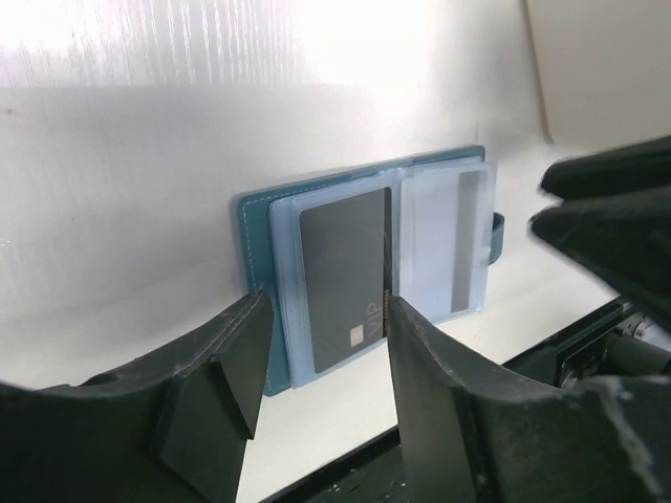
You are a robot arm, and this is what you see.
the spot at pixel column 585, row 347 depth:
419 mm
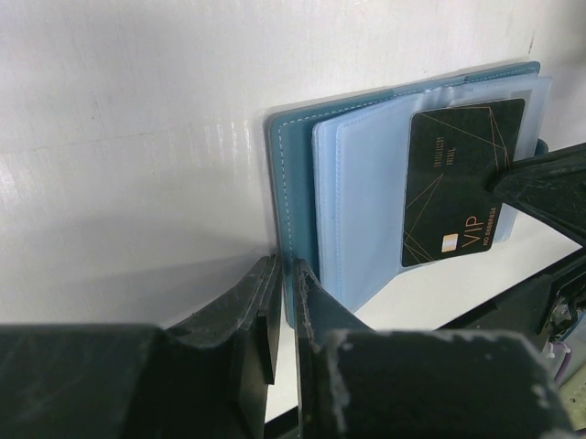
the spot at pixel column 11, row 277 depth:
104 mm
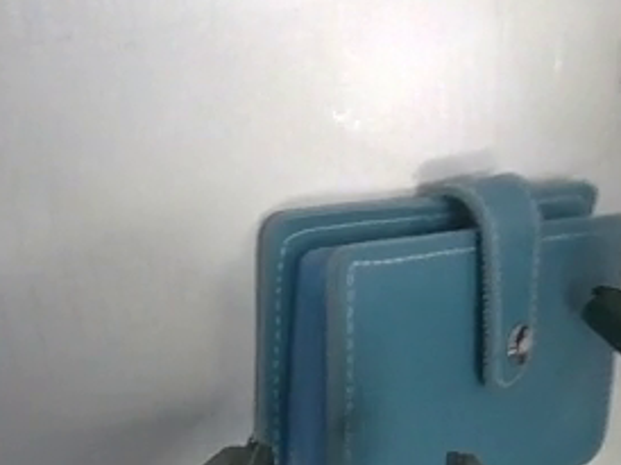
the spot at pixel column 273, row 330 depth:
171 mm
